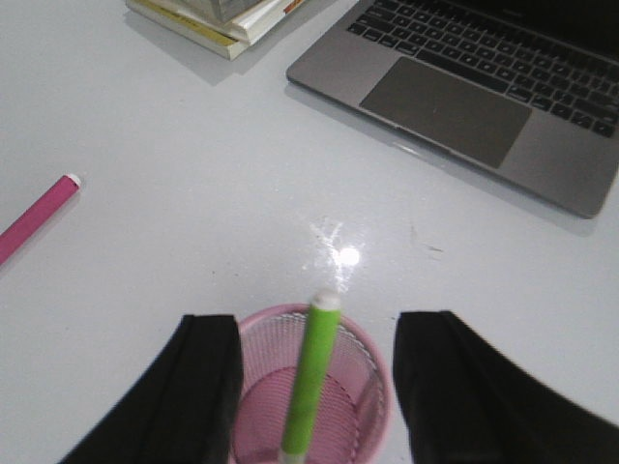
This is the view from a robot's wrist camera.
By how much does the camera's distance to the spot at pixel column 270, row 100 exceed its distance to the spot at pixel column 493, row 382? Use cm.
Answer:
38
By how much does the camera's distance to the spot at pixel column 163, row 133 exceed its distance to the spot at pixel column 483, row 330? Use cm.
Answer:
10
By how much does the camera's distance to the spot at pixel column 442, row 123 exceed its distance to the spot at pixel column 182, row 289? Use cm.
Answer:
8
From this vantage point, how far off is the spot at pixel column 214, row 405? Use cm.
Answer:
8
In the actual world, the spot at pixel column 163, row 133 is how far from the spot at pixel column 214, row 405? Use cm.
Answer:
39
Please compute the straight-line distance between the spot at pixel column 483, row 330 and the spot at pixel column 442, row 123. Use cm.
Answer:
19
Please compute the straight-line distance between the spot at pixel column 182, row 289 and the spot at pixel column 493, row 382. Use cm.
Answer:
30
